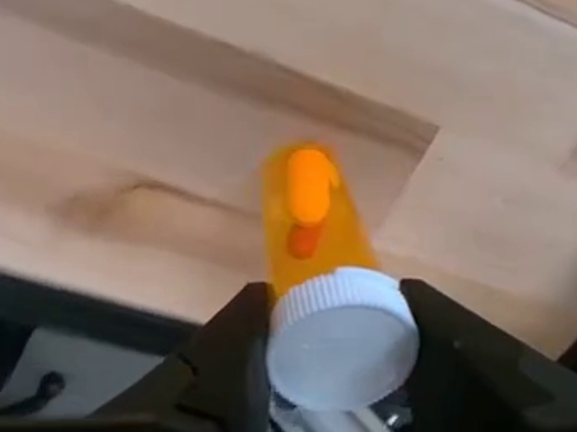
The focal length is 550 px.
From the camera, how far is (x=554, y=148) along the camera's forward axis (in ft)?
0.497

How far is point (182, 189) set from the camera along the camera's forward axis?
15.7cm

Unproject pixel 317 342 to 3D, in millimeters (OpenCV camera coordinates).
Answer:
(5, 20, 88)

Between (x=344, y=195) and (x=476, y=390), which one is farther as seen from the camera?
(x=344, y=195)

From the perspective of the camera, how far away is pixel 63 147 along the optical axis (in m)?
0.148

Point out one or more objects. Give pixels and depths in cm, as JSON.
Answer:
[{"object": "white cap", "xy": [338, 340], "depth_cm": 8.8}, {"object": "orange bottle", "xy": [310, 244], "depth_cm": 10.9}]

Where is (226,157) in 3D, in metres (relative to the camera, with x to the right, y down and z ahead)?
(-0.017, -0.016, 0.151)

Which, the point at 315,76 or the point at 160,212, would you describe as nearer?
the point at 315,76

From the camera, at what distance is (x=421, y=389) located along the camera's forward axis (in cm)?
8.8

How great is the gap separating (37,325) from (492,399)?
0.161m

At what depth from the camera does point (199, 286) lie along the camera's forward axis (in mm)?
179

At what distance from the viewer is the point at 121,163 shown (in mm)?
152

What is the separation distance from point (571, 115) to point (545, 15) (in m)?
0.029

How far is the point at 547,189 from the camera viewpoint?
159 mm

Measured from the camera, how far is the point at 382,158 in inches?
5.99

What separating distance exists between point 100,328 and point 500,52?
14.9 centimetres

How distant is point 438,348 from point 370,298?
0.013 metres
